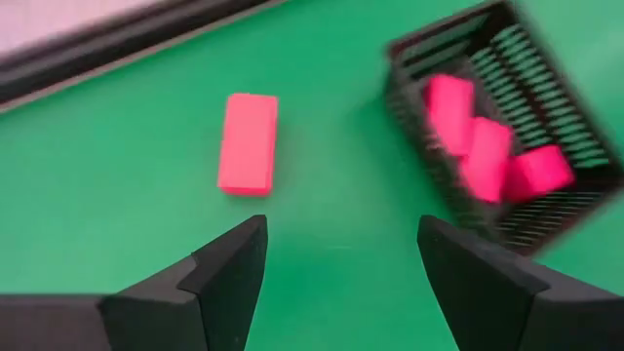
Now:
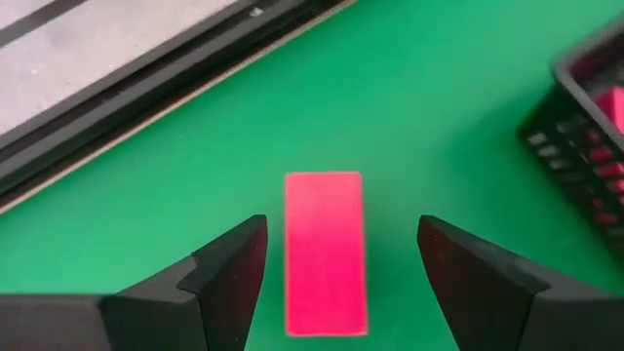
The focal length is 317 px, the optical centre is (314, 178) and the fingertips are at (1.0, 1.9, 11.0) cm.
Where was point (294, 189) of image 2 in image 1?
[232, 104]
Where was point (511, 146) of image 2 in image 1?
[375, 103]
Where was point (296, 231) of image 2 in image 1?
[229, 128]
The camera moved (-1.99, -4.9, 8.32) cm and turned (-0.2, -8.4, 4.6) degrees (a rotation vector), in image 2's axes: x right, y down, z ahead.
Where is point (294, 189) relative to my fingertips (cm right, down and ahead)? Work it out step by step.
In image 1: (232, 104)
Lens distortion: small
Corrected for the turn = (232, 104) rotated by (0.2, 8.4, -4.6) degrees = (275, 110)
Parallax in y = 110 − 189 = -79 px
Pixels from centre = 110 − 178 = -68 px
Depth = (focal length × move down − pixels from centre × move ahead) ÷ parallax = (317 × (-4.9) − (-68) × 8.32) ÷ (-79) = (-1553.3 − (-565.76)) ÷ (-79) = -987.54 ÷ (-79) = 12.5 cm
Right of the camera = (x − centre x) × depth ÷ focal length = (294 − 314) × 12.5 ÷ 317 = -0.8 cm
Down from the camera = (y − centre y) × depth ÷ focal length = (189 − 178) × 12.5 ÷ 317 = 0.4 cm
From the fingertips = (right, down, depth) − fingertips = (-0.8, 0.4, 12.5) − (1.0, 1.9, 11.0) = (-1.8, -1.5, 1.5) cm
Between the fingers? no
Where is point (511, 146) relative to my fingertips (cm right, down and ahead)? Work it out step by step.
In image 1: (375, 103)
Lens distortion: small
Corrected for the turn = (375, 103) rotated by (0.2, 8.4, -4.6) degrees = (418, 92)
Parallax in x = 418 − 511 = -93 px
Pixels from centre = 418 − 314 = 104 px
Depth = (focal length × move right − pixels from centre × move ahead) ÷ parallax = (317 × (-1.99) − 104 × 8.32) ÷ (-93) = (-630.83 − 865.28) ÷ (-93) = -1496.11 ÷ (-93) = 16.1 cm
Right of the camera = (x − centre x) × depth ÷ focal length = (511 − 314) × 16.1 ÷ 317 = 10.0 cm
Down from the camera = (y − centre y) × depth ÷ focal length = (146 − 178) × 16.1 ÷ 317 = -1.6 cm
From the fingertips = (right, down, depth) − fingertips = (10.0, -1.6, 16.1) − (1.0, 1.9, 11.0) = (9.0, -3.5, 5.1) cm
Between the fingers? no
